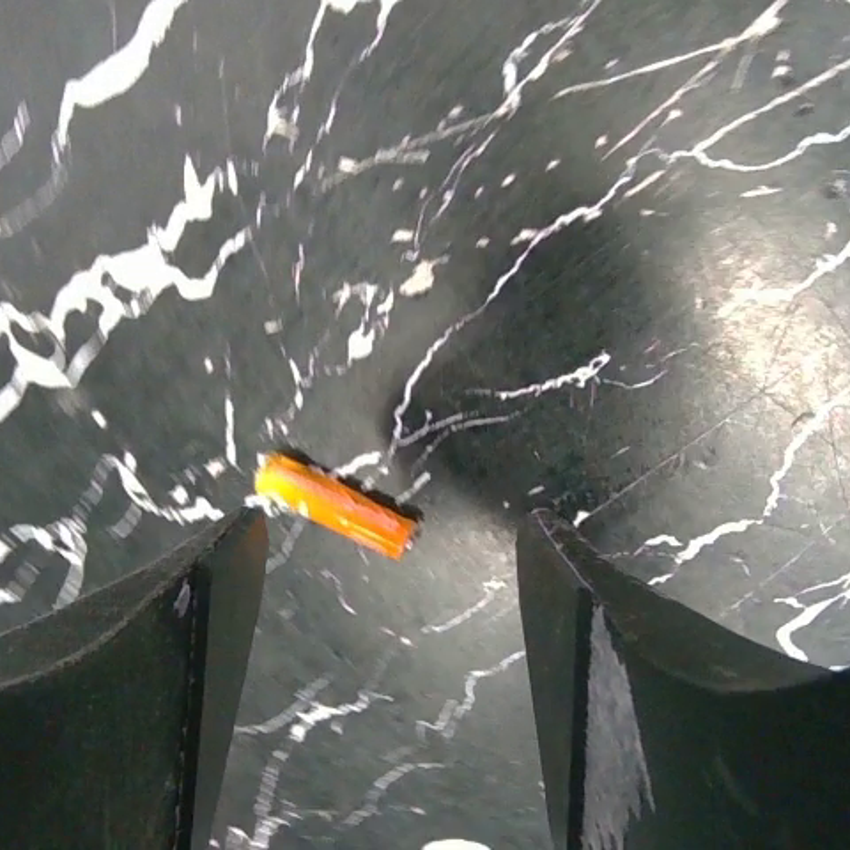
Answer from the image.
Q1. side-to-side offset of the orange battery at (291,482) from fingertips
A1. 2.6 centimeters left

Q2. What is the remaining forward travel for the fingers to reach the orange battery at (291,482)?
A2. Approximately 3.4 centimeters

